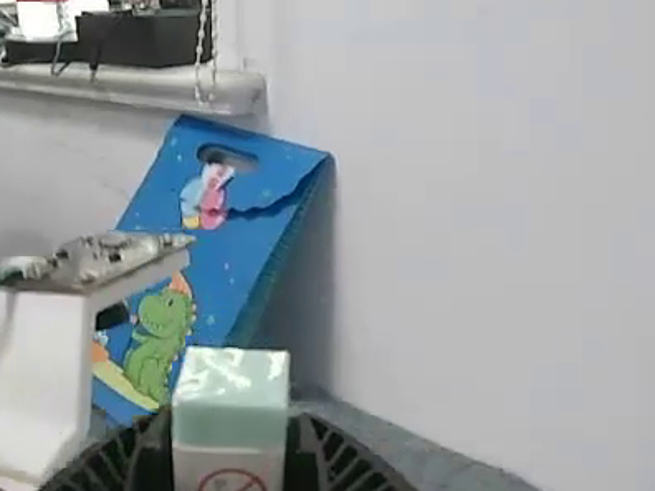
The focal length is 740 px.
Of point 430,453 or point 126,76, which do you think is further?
point 126,76

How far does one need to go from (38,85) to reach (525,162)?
62.1 centimetres

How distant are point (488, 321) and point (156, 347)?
0.26 metres

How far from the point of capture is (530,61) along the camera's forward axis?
1.565ft

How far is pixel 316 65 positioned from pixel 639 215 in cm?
26.7

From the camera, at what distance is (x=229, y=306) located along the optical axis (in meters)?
0.57

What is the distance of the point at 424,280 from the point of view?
0.57 metres

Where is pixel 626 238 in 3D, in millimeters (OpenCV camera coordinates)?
(178, -3, 460)

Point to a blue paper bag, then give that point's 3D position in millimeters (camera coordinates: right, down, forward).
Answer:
[207, 275], at (-97, 24, 599)

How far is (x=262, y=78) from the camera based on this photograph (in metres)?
0.63

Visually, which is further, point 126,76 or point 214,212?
point 126,76

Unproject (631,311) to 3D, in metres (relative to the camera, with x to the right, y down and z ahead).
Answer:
(0.185, 0.041, 0.469)

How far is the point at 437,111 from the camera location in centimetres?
52.9

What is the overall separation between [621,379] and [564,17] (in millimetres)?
225

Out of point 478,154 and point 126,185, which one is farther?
point 126,185

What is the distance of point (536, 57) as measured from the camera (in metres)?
0.47

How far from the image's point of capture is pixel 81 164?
2.838 feet

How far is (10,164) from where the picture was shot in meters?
0.99
